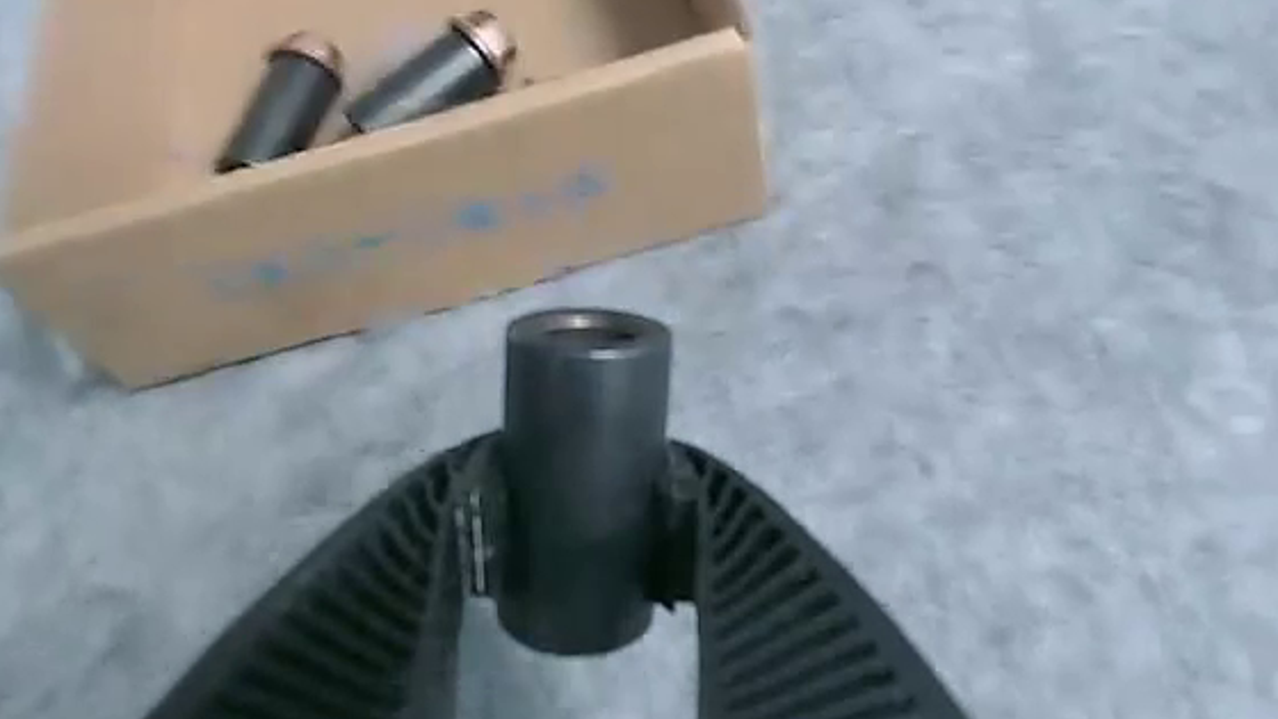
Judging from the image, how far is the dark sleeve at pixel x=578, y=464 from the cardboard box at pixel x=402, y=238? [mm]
The distance is about 111 mm.
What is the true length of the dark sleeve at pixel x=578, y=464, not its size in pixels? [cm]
Maybe 3.8 cm.
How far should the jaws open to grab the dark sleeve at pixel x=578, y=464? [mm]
My estimate is 19 mm.
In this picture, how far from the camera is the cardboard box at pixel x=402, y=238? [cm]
20.8 cm.
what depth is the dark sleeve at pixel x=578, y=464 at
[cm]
Depth: 10.7 cm.
